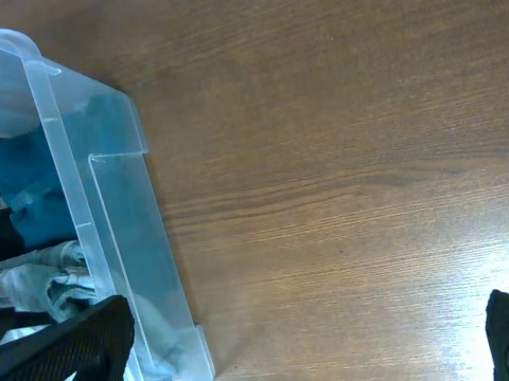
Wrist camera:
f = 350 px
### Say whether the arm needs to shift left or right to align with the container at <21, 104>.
left

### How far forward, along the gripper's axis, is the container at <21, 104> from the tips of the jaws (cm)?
26.4 centimetres

